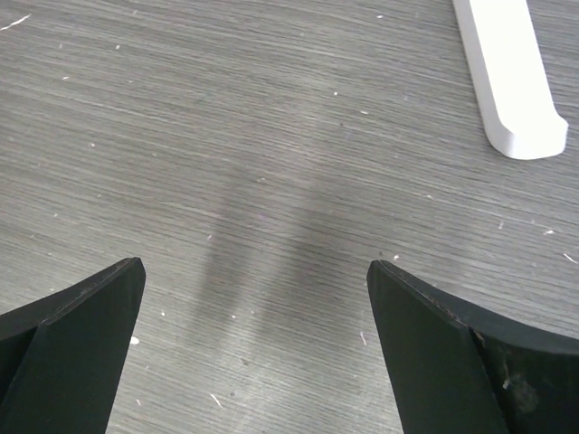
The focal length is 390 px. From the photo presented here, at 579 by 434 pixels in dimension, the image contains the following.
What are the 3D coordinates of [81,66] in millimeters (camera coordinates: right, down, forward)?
(-143, -104, 260)

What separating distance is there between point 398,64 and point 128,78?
176 mm

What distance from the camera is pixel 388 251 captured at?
23.5 centimetres

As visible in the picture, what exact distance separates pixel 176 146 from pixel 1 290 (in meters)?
0.152

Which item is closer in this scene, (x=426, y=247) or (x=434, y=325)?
(x=434, y=325)

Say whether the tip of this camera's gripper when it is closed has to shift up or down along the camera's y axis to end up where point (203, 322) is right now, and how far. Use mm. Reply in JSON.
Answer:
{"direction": "down", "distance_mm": 45}

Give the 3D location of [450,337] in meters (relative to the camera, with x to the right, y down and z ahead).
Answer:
(0.036, 0.027, 0.089)

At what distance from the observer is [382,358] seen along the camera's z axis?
0.228 metres

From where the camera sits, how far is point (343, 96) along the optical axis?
0.248m

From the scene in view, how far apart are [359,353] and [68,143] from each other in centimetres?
23.1

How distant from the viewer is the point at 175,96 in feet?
0.832

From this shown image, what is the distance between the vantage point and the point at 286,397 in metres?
0.227

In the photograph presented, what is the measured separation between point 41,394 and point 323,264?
0.571ft

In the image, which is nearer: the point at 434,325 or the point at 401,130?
the point at 434,325

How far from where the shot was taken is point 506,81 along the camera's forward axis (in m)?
0.226

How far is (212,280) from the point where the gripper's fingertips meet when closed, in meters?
0.097

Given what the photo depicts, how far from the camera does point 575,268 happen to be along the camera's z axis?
0.753 feet

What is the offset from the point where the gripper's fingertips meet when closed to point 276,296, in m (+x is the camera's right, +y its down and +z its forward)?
(0.006, 0.028, 0.087)

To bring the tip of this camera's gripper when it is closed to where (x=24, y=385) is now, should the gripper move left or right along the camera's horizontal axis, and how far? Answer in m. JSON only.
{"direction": "left", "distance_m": 0.038}

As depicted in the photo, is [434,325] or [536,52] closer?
[434,325]

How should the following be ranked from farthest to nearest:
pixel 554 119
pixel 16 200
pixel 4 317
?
pixel 16 200, pixel 554 119, pixel 4 317

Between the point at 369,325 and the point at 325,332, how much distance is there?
26 millimetres

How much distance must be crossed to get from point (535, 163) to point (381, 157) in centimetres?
8.8

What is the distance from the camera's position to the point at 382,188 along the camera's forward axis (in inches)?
9.44

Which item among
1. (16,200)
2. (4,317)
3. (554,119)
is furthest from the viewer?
(16,200)

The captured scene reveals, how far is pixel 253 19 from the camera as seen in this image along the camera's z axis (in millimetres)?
257

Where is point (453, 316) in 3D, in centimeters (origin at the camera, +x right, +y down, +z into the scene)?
(3.7, 2.3, 9.1)
